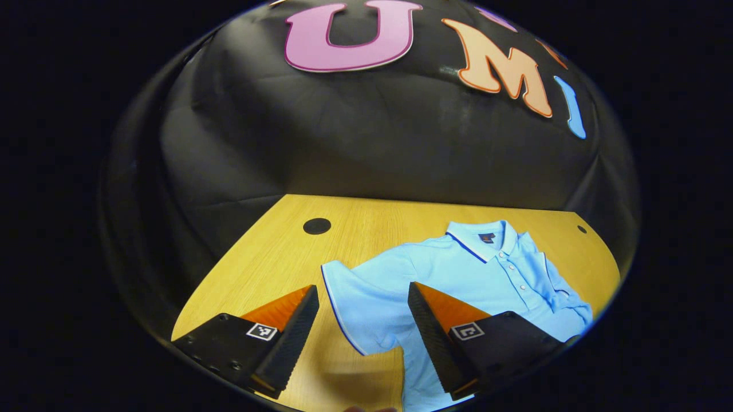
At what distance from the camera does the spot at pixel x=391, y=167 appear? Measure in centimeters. 37.9 centimeters
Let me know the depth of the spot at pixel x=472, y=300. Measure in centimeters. 18.6 centimeters
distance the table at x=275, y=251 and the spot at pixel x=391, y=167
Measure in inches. 11.5 inches
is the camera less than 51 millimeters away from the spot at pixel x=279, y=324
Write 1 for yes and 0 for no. 0
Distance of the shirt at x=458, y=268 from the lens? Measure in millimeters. 243 millimeters
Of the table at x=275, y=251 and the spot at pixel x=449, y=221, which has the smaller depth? The table at x=275, y=251
